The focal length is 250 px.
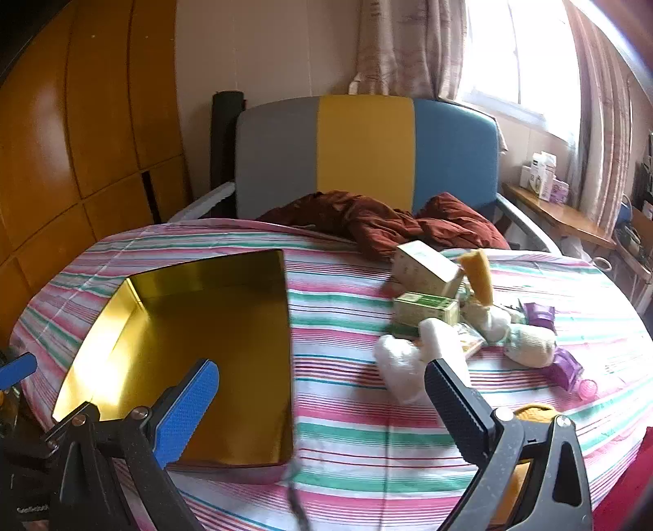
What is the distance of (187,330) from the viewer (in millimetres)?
297

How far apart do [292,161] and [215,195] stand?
337 millimetres

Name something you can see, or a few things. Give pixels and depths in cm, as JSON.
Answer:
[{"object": "rust-brown garment", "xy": [380, 225], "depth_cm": 41.2}, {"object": "striped-cloth bench", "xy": [347, 441], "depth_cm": 18.3}, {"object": "worktop", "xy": [367, 441], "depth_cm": 18.1}]

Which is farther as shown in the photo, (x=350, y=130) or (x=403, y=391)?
(x=350, y=130)

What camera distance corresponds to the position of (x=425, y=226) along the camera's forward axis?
1.413ft

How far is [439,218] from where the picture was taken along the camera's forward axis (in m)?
0.63

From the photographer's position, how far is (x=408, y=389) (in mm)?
195

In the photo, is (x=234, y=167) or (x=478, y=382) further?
(x=234, y=167)

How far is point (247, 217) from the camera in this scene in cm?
107.1

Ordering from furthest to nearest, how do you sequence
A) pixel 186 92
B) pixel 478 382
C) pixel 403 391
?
pixel 186 92 → pixel 478 382 → pixel 403 391

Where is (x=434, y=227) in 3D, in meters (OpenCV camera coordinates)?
(0.207, -0.106, 0.419)

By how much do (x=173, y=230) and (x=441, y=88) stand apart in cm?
115.3

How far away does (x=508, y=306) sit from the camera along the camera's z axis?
0.29 metres

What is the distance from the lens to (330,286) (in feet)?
1.18

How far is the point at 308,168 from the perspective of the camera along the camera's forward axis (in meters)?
0.92

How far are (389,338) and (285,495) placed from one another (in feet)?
0.56

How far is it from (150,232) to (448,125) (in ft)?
3.65

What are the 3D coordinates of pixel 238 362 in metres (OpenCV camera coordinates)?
(-0.091, 0.084, 0.257)
